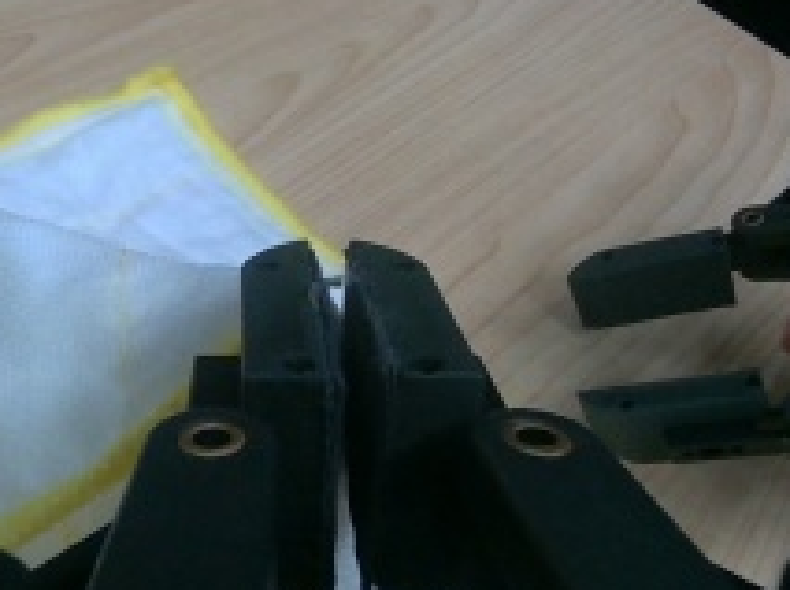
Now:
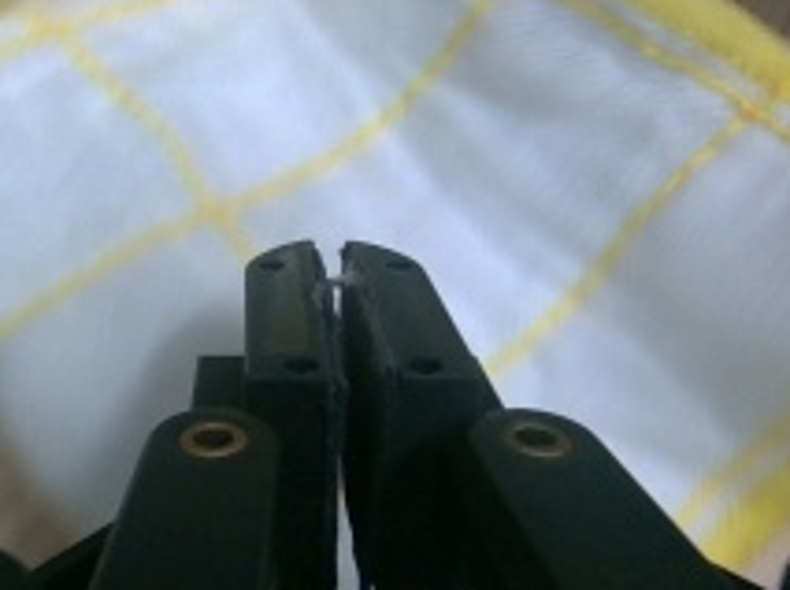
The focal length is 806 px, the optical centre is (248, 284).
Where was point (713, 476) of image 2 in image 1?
out of view
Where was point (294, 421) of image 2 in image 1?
on the gripper
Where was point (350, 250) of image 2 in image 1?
on the gripper
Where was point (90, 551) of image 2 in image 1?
on the gripper
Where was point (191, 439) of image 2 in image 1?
on the gripper
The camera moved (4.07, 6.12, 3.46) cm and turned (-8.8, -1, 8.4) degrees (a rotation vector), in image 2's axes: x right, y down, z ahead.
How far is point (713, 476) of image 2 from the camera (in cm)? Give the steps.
In image 1: out of view, so can't triangulate
Depth by eye ≈ 13.1 cm
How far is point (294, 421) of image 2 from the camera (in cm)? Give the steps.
In image 1: it moves with the camera, so can't triangulate
Depth by eye ≈ 7.8 cm
